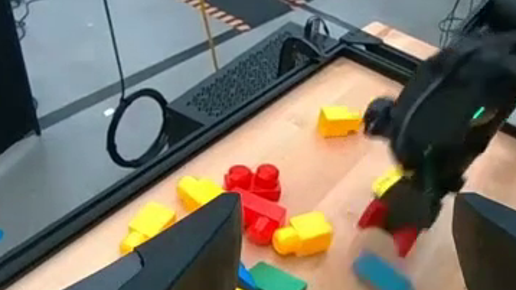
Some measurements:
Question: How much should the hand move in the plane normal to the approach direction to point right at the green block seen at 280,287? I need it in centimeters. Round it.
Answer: You'd move 3 centimeters left and 23 centimeters down.

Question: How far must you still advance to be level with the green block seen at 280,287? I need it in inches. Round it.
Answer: The green block seen at 280,287: 11 inches.

